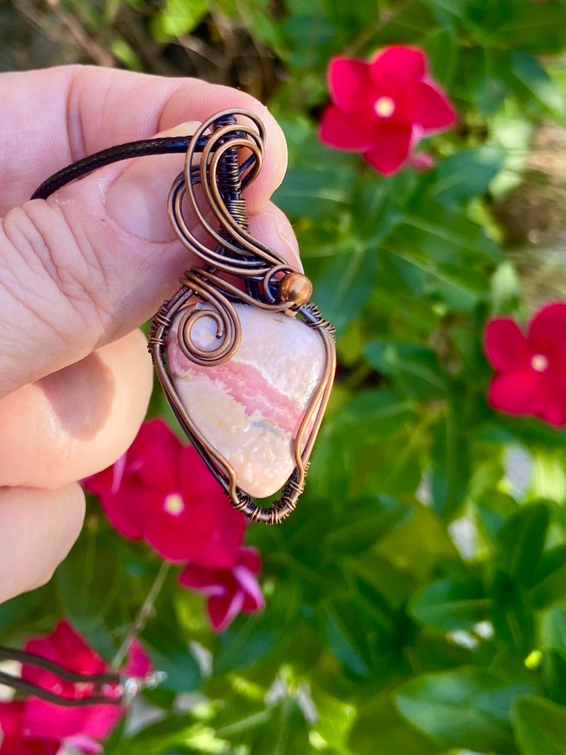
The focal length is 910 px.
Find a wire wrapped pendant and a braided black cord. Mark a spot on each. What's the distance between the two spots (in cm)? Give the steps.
Wire wrapped pendant: pixel (234, 324), depth ≈ 13.1 cm
Braided black cord: pixel (115, 157), depth ≈ 13.3 cm
Offset in the image plane ≈ 3.0 cm
Depth offset = 13.3 − 13.1 = 0.2 cm
Total distance = √(offset in the image plane² + depth offset²) = √(3.0² + 0.2²) = 3.0 cm
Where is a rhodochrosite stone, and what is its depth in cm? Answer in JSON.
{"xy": [251, 392], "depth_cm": 13.2}
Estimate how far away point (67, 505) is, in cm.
17.8
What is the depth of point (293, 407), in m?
0.134
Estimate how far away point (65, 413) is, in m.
0.165
